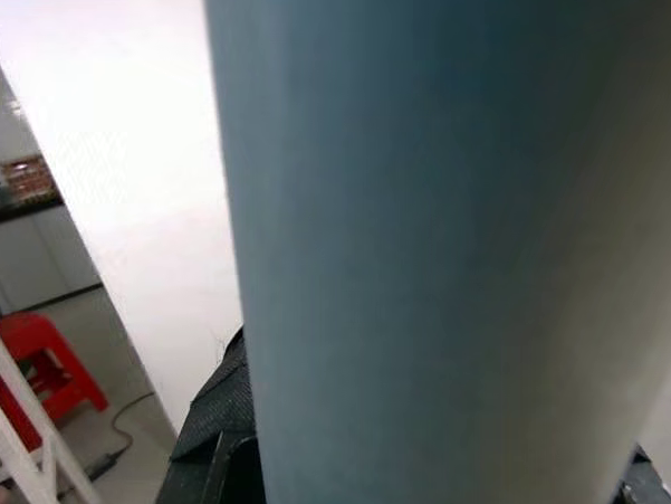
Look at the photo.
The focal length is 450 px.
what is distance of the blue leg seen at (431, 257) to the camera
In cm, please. Depth: 4.5 cm.
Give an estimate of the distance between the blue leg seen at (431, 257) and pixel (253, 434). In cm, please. I get 3.8 cm.
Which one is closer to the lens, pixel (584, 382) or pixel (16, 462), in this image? Pixel (584, 382) sits closer.
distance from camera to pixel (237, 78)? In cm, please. Close to 4.8 cm.
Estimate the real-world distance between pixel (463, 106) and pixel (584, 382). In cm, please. Best guess: 3.5 cm.
